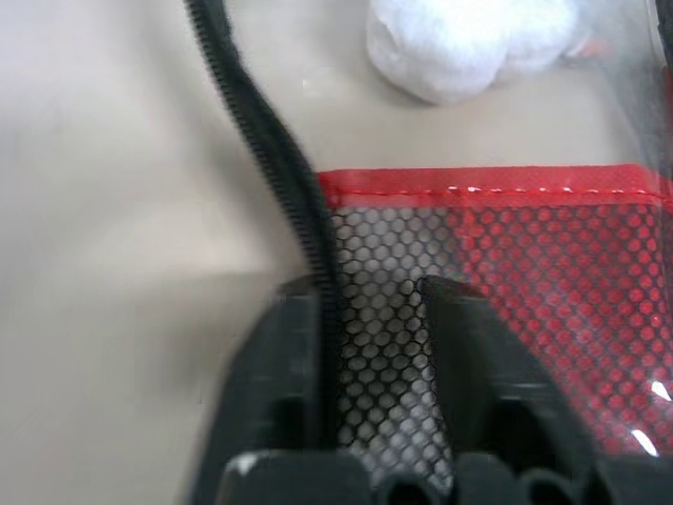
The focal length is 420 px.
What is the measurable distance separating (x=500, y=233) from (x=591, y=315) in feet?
0.11

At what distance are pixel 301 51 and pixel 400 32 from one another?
30 mm

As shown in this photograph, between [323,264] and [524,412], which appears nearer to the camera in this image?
[524,412]

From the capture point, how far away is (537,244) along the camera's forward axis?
0.372 ft

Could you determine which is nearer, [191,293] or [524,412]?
[524,412]

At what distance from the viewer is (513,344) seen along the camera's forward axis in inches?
2.74

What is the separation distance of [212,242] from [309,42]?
6.7 centimetres

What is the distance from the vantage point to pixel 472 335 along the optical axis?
70mm

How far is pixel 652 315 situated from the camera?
11.1cm

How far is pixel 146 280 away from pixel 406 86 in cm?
8.9

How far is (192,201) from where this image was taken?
10.4 centimetres

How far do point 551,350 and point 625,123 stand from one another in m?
0.10

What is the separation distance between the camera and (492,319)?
0.07 metres

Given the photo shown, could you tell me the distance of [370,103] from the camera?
0.12 m

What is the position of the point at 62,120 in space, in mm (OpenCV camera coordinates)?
(-68, -33, 101)

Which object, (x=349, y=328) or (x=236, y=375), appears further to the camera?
(x=349, y=328)

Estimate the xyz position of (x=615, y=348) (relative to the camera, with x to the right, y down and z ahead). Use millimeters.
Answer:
(74, 25, 109)

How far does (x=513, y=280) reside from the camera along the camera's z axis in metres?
0.11

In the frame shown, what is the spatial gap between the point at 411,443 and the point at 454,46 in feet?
0.33

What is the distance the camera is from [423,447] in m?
0.09

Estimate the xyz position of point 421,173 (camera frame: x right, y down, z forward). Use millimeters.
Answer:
(22, -22, 111)
